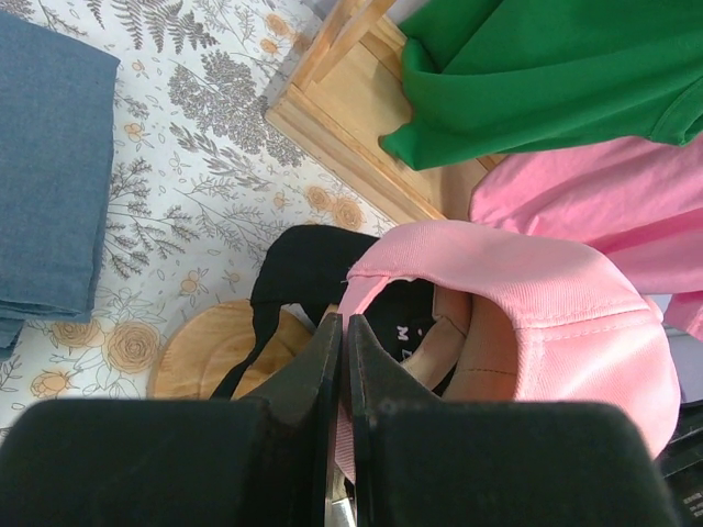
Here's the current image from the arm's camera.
Straight-line distance, pixel column 145, row 227 to pixel column 136, row 266, in cm?
3.4 cm
Compared with pixel column 145, row 227, is pixel column 539, row 296 farther from the camera?
no
How far off is pixel column 84, row 85 from whoever took this picture, in cm?
32.1 cm
Give an estimate of the distance between pixel column 539, row 296 and pixel column 84, row 85. [cm]
35.5 cm
How far is it from pixel column 461, row 338 over to pixel column 69, row 62, in cm?
35.0 cm
Range to pixel column 205, row 368, in cm?
32.6 cm
Need to know if pixel column 461, row 338 is further from the camera than pixel column 69, row 62.
no
